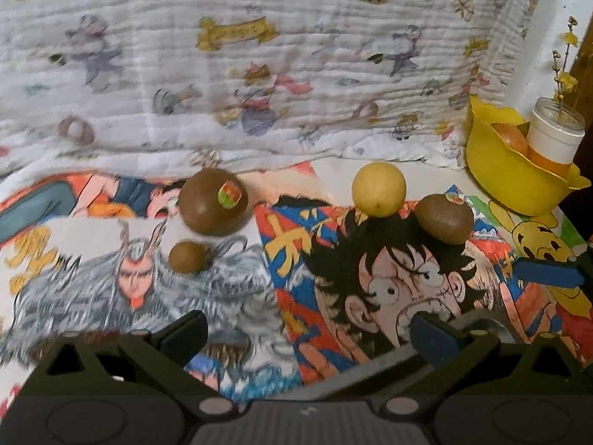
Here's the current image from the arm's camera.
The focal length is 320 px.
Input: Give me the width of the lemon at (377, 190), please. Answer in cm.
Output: 5.5 cm.
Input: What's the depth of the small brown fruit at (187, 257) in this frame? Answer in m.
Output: 0.227 m.
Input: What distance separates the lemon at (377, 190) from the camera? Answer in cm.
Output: 29.5 cm.
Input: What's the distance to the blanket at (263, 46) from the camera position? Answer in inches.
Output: 9.6 in.
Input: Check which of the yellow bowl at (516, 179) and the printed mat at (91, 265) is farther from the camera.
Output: The yellow bowl.
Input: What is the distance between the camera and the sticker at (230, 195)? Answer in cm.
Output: 24.7 cm.
